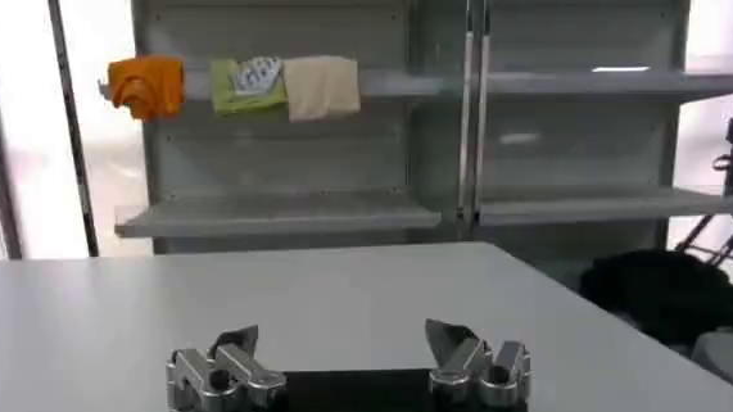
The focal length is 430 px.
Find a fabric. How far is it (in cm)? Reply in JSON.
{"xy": [245, 82], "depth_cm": 108.8}
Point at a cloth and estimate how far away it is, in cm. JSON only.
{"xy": [145, 78], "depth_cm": 106.0}
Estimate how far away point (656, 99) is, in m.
1.41
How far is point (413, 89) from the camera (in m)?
1.14
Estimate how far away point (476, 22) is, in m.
0.98
